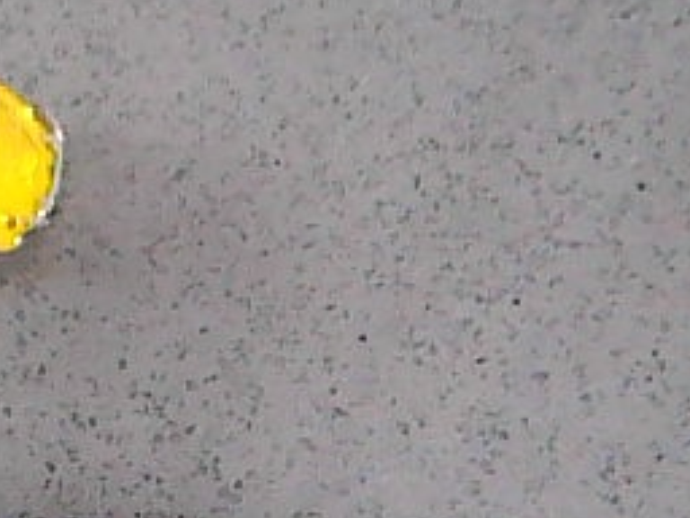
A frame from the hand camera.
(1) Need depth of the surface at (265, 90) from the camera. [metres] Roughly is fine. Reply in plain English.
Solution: 0.36 metres or so.
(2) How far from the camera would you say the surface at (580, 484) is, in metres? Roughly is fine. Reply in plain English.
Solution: Somewhere near 0.31 metres.
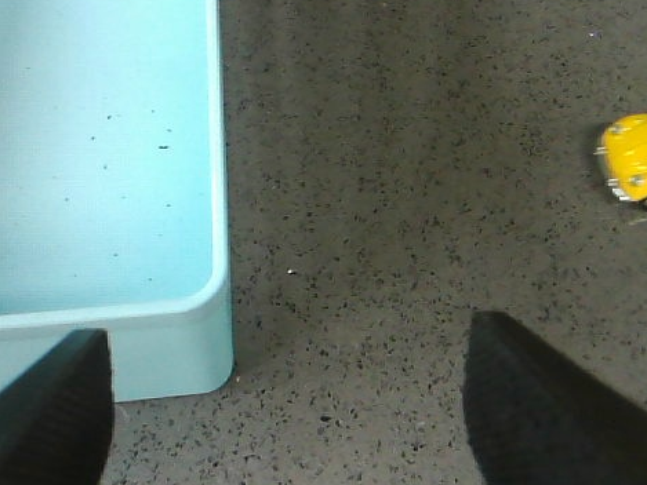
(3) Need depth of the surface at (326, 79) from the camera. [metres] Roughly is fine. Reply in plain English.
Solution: 0.39 metres or so.
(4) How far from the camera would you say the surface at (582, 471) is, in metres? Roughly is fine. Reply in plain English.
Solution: Somewhere near 0.08 metres.
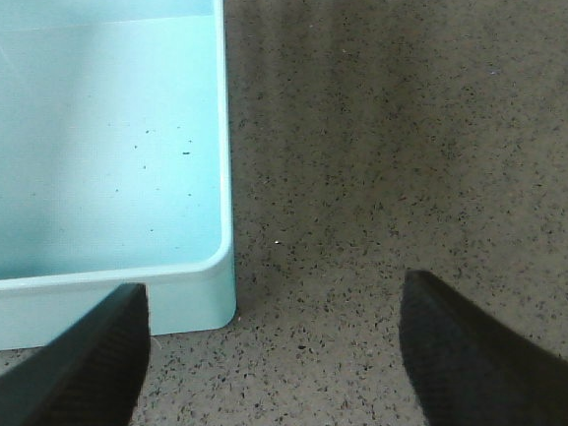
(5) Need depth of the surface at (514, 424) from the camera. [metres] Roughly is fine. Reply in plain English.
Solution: 0.07 metres or so.
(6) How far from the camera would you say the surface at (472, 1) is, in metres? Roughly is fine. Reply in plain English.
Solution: Somewhere near 0.44 metres.
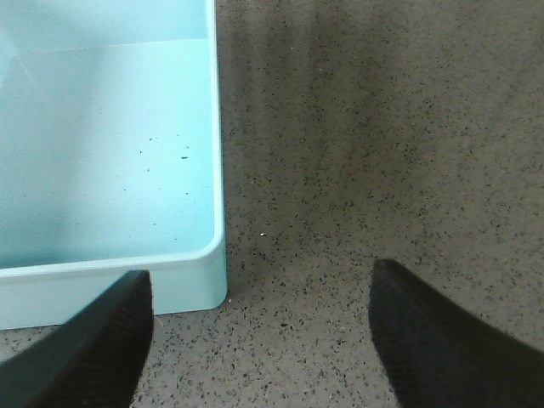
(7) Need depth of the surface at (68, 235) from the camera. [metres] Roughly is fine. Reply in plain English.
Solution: 0.32 metres or so.
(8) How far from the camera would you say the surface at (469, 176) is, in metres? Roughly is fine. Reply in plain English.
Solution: Somewhere near 0.35 metres.
